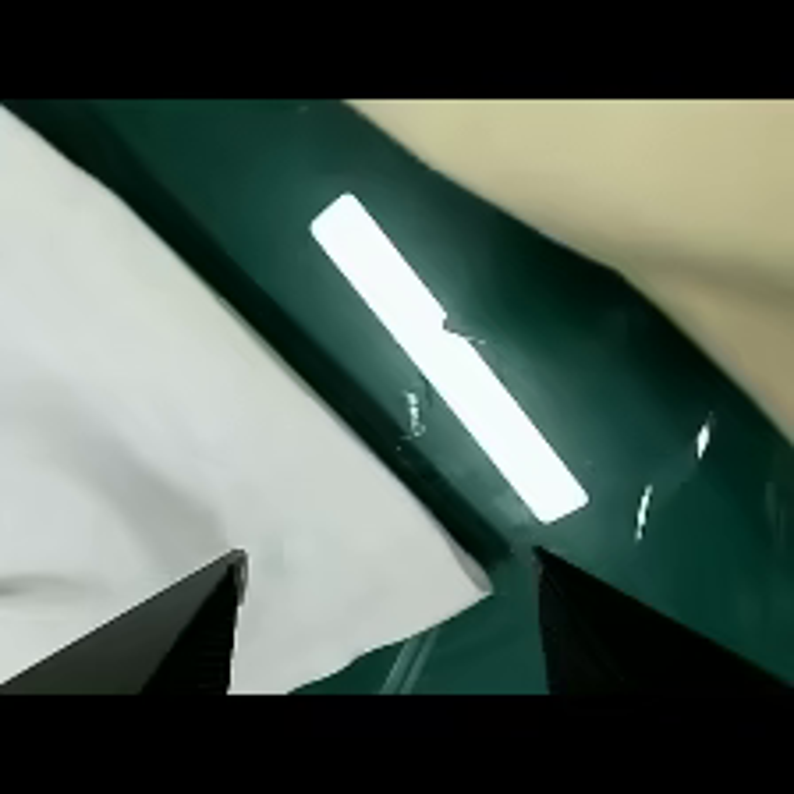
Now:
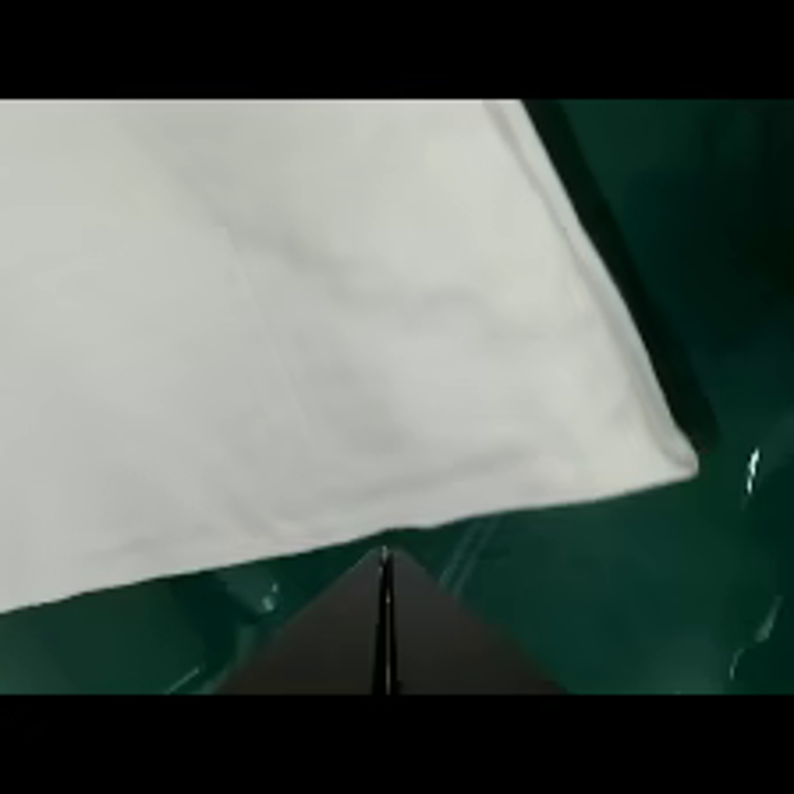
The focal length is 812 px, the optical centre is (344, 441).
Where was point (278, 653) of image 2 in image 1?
on the gripper
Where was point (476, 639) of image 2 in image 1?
on the gripper
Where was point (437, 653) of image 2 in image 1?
on the gripper
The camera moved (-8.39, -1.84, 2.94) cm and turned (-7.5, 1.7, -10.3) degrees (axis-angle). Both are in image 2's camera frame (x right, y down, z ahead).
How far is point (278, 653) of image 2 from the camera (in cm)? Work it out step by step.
In image 1: it moves with the camera, so can't triangulate
Depth ≈ 11.7 cm
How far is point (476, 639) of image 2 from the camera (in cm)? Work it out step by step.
In image 1: it moves with the camera, so can't triangulate
Depth ≈ 12.1 cm
